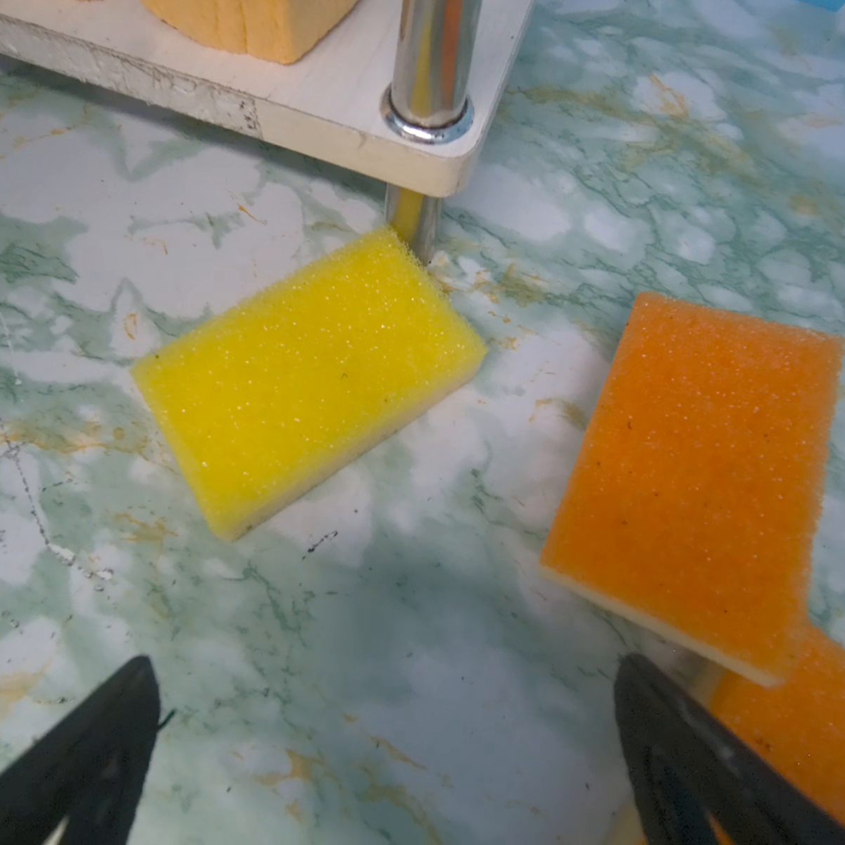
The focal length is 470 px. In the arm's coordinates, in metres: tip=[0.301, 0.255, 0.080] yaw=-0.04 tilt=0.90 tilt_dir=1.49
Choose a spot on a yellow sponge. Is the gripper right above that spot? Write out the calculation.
Yellow sponge: at (294, 379)
Where the gripper would land: (368, 663)
Offset right in the picture ≈ -0.028 m
Offset up in the picture ≈ 0.087 m
Picture right, in the arm's axes = (cos(yaw), sin(yaw)) = (cos(-0.04), sin(-0.04)) = (0.999, -0.040)
Picture up, in the arm's axes = (-sin(yaw), cos(yaw)) = (0.040, 0.999)
Move = offset right · picture right + offset up · picture up = -0.028 · (0.999, -0.040) + 0.087 · (0.040, 0.999) = (-0.024, 0.088) m
New position = tip + move = (0.301, 0.255) + (-0.024, 0.088) = (0.277, 0.343) m
Distance to move = √((-0.024)² + 0.088²) = 0.091 m
Lined up (within 0.02 m)? 0.091 ≥ 0.02, so no
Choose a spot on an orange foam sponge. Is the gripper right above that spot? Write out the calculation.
Orange foam sponge: at (684, 526)
Where the gripper would land: (368, 663)
Offset right in the picture ≈ 0.097 m
Offset up in the picture ≈ 0.037 m
Picture right, in the arm's axes = (cos(yaw), sin(yaw)) = (cos(-0.04), sin(-0.04)) = (0.999, -0.040)
Picture up, in the arm's axes = (-sin(yaw), cos(yaw)) = (0.040, 0.999)
Move = offset right · picture right + offset up · picture up = 0.097 · (0.999, -0.040) + 0.037 · (0.040, 0.999) = (0.098, 0.033) m
New position = tip + move = (0.301, 0.255) + (0.098, 0.033) = (0.399, 0.288) m
Distance to move = √(0.098² + 0.033²) = 0.103 m
Lined up (within 0.02 m)? 0.103 ≥ 0.02, so no
